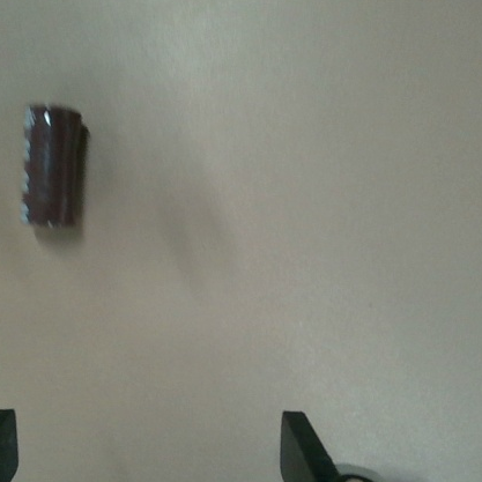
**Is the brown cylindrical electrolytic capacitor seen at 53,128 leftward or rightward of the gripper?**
left

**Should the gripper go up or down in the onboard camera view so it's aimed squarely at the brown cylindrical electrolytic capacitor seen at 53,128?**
up

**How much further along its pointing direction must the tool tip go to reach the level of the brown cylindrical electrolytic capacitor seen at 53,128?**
0.075m

